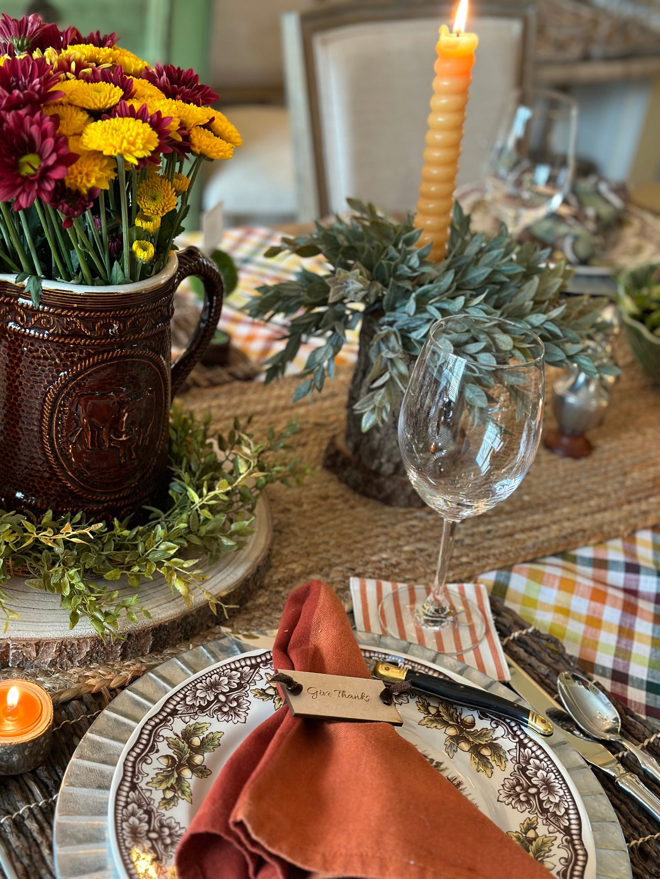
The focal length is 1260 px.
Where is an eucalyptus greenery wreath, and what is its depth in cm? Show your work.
Pixel: (419, 302)
Opposite edges: (253, 297), (602, 308)
Apparent span = sqrt((602 - 253)^2 + (308 - 297)^2) = 349 px
True span: about 25.2 cm
Distance from the camera = focal length * true span / apparent span = 1260 * 25.2 / 349 = 91.0 cm
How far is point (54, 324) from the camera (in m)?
0.750
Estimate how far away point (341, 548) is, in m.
0.928
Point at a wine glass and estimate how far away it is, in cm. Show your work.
Pixel: (466, 452)
Opposite edges: (439, 647), (492, 317)
Apparent span = sqrt((492 - 439)^2 + (647 - 317)^2) = 334 px
True span: about 21.2 cm
Distance from the camera = focal length * true span / apparent span = 1260 * 21.2 / 334 = 80.0 cm
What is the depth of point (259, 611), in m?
0.857
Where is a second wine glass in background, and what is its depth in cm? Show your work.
Pixel: (531, 158)
Opposite edges: (512, 234), (549, 91)
Apparent span = sqrt((549 - 512)^2 + (234 - 91)^2) = 148 px
True span: about 15.9 cm
Distance from the camera = focal length * true span / apparent span = 1260 * 15.9 / 148 = 135.4 cm
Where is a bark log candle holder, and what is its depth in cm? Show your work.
Pixel: (374, 445)
Opposite edges: (363, 319), (381, 502)
Apparent span = sqrt((381 - 363)^2 + (502 - 319)^2) = 184 px
True span: about 14.2 cm
Distance from the camera = focal length * true span / apparent span = 1260 * 14.2 / 184 = 97.2 cm
